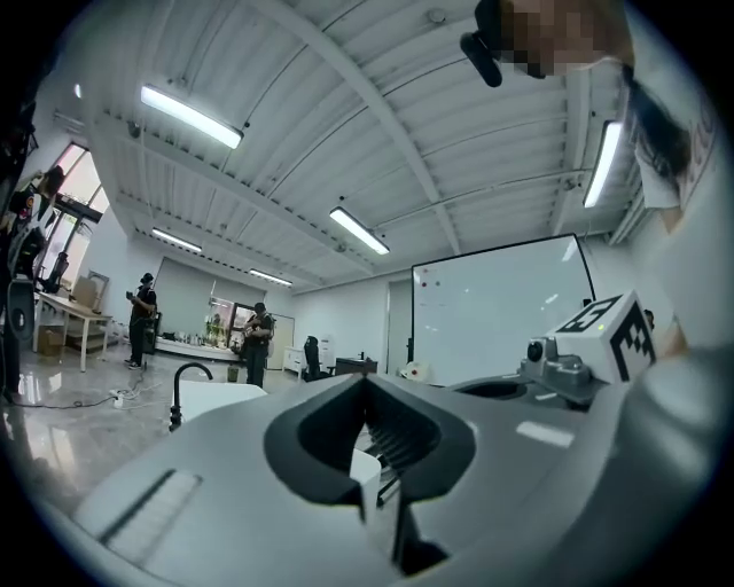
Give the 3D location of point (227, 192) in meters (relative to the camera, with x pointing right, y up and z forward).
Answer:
(-1.670, 1.244, 1.590)

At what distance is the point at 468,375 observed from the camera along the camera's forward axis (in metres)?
0.849

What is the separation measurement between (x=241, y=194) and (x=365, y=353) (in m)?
3.561

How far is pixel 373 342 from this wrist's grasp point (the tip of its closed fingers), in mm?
3672

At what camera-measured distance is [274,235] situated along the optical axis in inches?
112.94

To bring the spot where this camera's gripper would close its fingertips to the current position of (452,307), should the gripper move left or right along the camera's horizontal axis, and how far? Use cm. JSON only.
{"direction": "right", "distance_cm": 53.7}

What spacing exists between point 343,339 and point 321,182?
10.873ft

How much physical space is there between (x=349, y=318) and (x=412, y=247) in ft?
7.273

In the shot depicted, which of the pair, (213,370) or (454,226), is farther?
(213,370)

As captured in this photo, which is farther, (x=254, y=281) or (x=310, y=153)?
(x=254, y=281)

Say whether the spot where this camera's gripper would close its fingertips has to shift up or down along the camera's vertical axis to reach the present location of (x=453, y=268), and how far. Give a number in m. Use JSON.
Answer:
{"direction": "up", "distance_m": 0.223}

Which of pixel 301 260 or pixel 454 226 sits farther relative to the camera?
pixel 301 260

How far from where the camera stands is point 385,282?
12.642ft

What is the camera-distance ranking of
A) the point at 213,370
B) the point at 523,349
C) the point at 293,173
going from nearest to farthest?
the point at 523,349
the point at 293,173
the point at 213,370

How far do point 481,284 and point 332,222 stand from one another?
221.8 centimetres

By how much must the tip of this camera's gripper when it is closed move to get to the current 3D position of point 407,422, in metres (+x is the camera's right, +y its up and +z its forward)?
(0.010, -0.002, -0.046)

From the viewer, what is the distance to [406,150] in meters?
1.195

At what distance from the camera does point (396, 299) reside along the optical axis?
367.5 centimetres

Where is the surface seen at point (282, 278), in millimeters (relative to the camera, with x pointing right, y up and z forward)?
(-2254, 444, 4450)

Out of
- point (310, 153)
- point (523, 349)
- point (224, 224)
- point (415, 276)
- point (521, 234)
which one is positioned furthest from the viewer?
point (224, 224)

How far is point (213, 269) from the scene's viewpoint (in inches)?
149.58

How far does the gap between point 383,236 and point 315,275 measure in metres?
2.481

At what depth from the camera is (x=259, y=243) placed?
3136 mm

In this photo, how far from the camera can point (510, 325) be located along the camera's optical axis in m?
0.779

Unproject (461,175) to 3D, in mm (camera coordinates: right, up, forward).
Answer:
(1038, 1280, 1514)

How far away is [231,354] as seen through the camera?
13.256 ft

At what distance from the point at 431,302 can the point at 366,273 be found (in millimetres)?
2976
